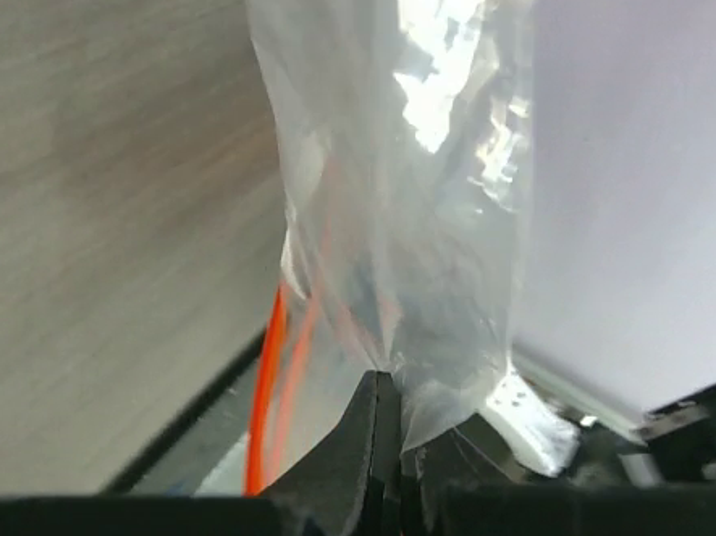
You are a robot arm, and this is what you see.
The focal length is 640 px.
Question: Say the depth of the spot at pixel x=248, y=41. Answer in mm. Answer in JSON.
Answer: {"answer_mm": 260}

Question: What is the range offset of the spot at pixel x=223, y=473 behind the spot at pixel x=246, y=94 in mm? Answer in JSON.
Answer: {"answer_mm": 300}

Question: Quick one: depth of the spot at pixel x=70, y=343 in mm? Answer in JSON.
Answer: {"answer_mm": 260}

